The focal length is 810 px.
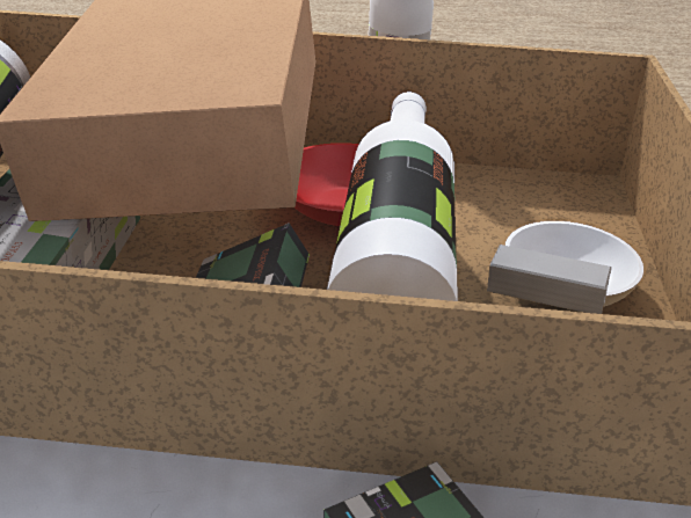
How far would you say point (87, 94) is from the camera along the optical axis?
20.03 inches

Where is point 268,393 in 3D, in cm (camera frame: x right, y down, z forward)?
(-4.1, 7.2, 43.6)

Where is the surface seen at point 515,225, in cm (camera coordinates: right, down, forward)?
(14.4, -2.9, 69.0)

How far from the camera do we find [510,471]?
45.0 centimetres

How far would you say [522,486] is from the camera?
0.46 m

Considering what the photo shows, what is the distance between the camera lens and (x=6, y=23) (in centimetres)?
75.2

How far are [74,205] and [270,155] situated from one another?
133mm

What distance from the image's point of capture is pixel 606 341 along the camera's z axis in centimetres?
39.5

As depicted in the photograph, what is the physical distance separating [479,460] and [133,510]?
18.7cm

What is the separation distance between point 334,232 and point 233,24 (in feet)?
0.60

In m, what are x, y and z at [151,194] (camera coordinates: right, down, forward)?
(-0.122, -0.041, 0.513)

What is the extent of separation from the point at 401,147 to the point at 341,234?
3.70 inches

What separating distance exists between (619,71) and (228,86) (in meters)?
0.39

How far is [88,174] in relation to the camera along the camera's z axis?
50.6 cm

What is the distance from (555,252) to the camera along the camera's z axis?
64.1 cm

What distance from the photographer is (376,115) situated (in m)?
0.77

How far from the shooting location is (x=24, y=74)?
1.800 ft
